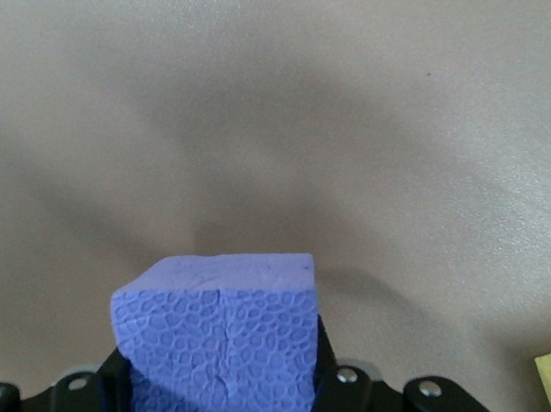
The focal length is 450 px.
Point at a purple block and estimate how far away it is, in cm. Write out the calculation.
Location: (216, 332)
Endpoints: (120, 350), (316, 350)
Apparent size = 316 - 120 = 196 px
Real size ≈ 5.2 cm
Distance = focal length * real size / apparent size = 450 * 5.2 / 196 = 11.9 cm
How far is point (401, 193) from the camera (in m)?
0.198
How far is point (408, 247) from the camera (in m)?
0.199
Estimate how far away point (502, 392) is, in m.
0.192
